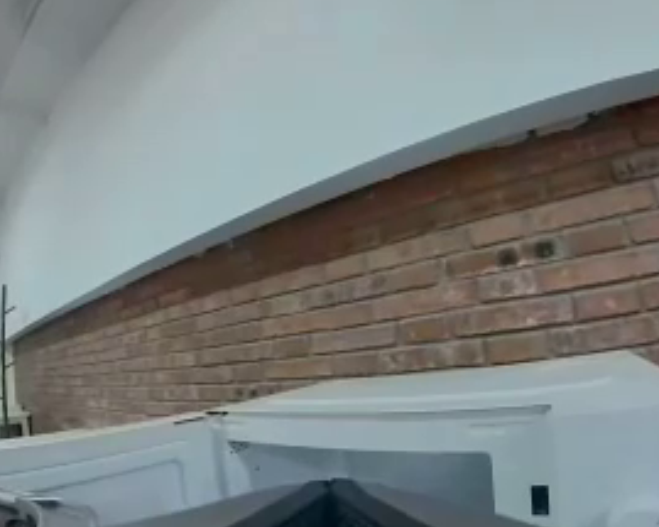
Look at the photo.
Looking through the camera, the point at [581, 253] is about 23.3 inches away.
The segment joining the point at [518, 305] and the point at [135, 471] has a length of 25.7 inches.
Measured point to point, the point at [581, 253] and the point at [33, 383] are 141.3 inches apart.
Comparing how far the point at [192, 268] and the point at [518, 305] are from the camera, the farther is the point at [192, 268].
